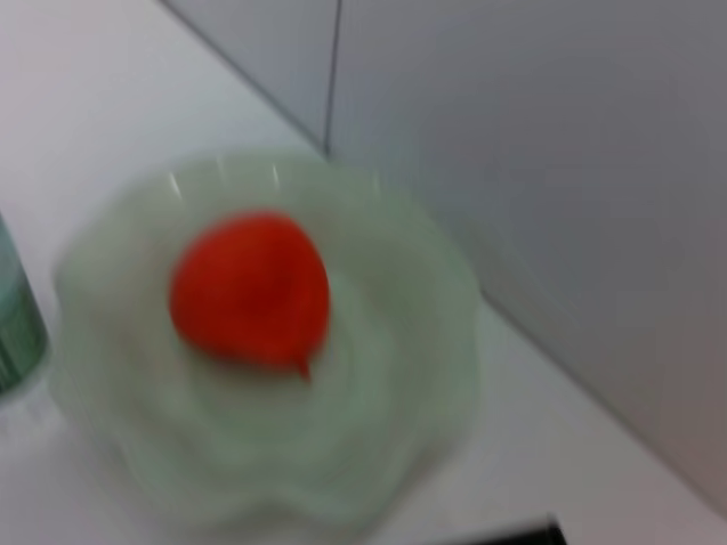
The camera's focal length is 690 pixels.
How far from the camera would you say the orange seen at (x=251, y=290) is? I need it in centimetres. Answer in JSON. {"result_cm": 35.2}
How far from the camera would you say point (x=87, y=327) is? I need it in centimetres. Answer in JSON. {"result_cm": 33.7}
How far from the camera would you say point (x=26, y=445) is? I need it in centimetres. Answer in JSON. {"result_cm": 34.8}
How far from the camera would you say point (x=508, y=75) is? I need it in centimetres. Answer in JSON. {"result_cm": 34.5}
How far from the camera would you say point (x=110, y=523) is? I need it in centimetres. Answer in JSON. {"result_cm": 32.9}
